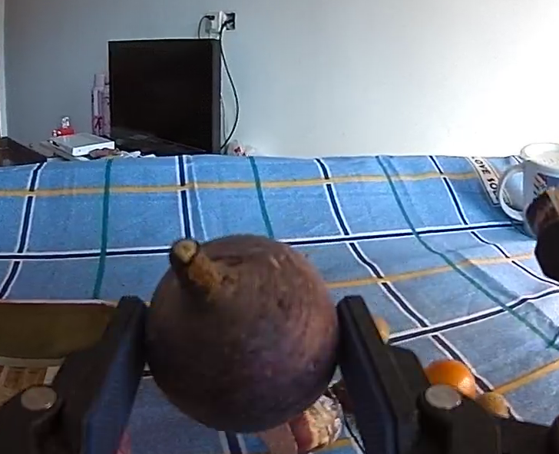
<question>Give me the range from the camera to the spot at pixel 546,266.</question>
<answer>About 12.5 centimeters</answer>
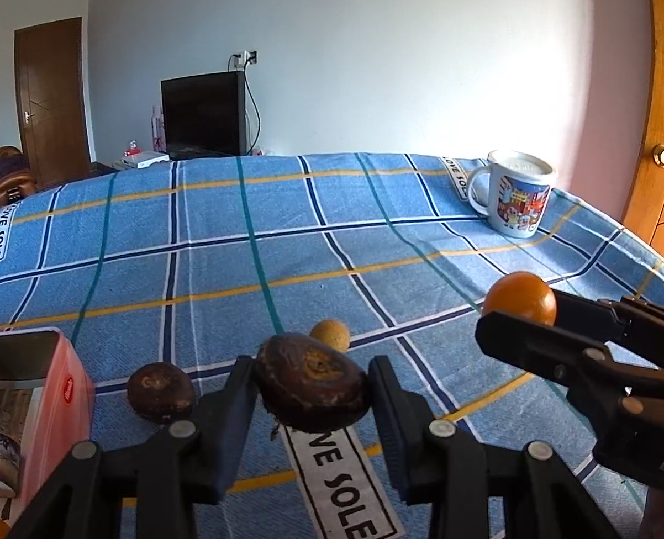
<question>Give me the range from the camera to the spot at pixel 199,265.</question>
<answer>About 28.9 centimeters</answer>
